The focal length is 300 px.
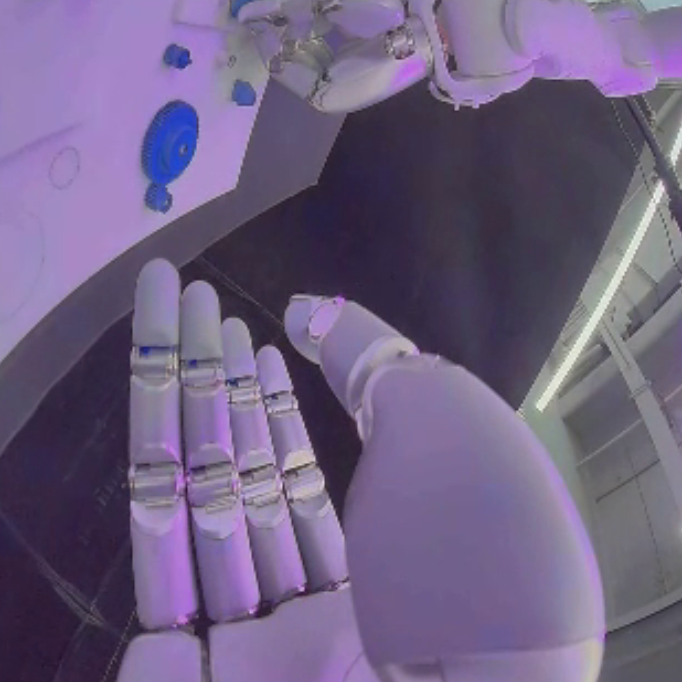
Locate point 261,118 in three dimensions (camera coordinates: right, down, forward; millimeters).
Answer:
(-104, -236, 354)

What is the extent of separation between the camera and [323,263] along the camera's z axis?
103.4 centimetres

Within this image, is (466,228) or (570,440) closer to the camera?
(466,228)

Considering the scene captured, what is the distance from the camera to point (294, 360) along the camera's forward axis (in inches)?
37.98

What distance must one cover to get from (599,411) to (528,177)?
2274 mm

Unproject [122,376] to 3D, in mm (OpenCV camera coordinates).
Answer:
(-592, 50, 687)

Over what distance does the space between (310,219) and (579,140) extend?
3.550 ft

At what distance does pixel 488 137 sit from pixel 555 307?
0.604 metres

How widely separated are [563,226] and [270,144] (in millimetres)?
1123

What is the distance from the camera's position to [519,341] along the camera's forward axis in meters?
1.093

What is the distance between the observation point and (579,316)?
223.5 centimetres

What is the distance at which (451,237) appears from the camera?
3.297ft

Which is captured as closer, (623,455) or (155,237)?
(155,237)

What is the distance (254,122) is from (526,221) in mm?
1023

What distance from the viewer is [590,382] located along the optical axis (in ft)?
7.142

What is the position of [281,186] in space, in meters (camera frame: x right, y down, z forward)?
(-0.117, -0.246, 0.564)

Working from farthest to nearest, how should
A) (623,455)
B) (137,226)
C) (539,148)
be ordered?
(623,455)
(539,148)
(137,226)

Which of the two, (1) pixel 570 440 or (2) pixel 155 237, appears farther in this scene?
(1) pixel 570 440

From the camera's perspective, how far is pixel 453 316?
108.0 centimetres

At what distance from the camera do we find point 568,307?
1.033 metres

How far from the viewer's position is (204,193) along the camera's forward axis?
1.083 ft

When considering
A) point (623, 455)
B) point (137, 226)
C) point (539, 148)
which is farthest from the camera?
point (623, 455)

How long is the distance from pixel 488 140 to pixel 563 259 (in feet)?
1.593
